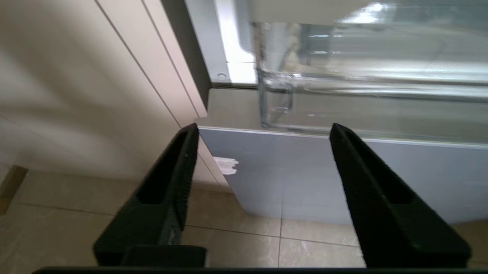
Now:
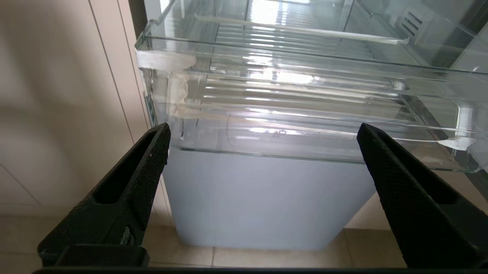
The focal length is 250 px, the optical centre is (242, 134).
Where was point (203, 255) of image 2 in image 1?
[270, 225]
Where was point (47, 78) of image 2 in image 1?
[71, 84]
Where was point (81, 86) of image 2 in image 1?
[114, 91]
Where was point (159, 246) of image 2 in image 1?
[225, 213]
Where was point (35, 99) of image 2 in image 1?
[69, 103]
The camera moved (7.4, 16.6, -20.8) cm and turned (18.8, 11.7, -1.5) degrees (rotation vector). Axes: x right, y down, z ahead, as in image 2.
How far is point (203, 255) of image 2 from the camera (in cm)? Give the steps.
Match in image 1: (270, 225)
Lens distortion: small
Without the rotation = (270, 225) rotated by (-18.8, -11.7, 1.5) degrees = (215, 335)
Parallax in y = 335 - 255 = 80 px
Pixels from centre = 335 - 134 = 201 px
Depth = (focal length × move down - pixels from centre × move ahead) / parallax = (250 × 16.6 - 201 × (-20.8)) / 80 = (4150 - (-4180.8)) / 80 = 8330.8 / 80 = 104.1 cm
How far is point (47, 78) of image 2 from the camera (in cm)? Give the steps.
Match in image 1: (71, 84)
Lens distortion: small
Without the rotation = (71, 84) rotated by (-18.8, -11.7, 1.5) degrees = (-13, 160)
Parallax in y = 160 - 78 = 82 px
Pixels from centre = 160 - 134 = 26 px
Depth = (focal length × move down - pixels from centre × move ahead) / parallax = (250 × 16.6 - 26 × (-20.8)) / 82 = (4150 - (-540.8)) / 82 = 4690.8 / 82 = 57.2 cm
